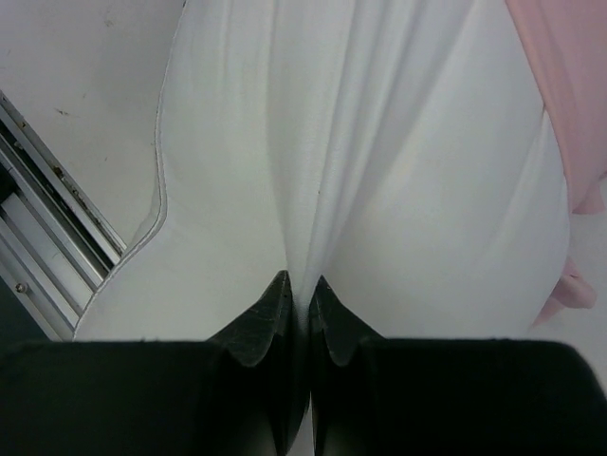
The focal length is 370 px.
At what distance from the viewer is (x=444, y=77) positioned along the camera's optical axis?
22.8cm

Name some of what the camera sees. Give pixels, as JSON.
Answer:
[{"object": "pillow", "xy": [313, 142]}]

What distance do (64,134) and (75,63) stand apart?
0.077 metres

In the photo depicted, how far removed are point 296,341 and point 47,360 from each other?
3.31 inches

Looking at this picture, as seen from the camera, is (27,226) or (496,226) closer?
(496,226)

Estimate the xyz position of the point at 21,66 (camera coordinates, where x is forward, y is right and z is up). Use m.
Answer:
(0.406, -0.308, 0.176)

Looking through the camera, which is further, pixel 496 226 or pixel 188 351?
pixel 496 226

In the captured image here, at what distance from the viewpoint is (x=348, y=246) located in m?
0.217

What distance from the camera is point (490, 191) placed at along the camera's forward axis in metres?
0.222

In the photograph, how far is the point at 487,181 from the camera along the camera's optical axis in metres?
0.222

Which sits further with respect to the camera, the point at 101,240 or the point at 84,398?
the point at 101,240

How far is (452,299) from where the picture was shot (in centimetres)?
21.1

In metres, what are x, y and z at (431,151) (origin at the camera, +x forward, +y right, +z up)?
(0.224, 0.078, 0.045)

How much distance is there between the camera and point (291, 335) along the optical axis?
0.345 feet

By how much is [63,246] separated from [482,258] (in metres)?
0.404

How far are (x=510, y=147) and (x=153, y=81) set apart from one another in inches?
13.35

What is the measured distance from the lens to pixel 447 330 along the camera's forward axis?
0.213 metres

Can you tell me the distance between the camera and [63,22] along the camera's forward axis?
400 mm
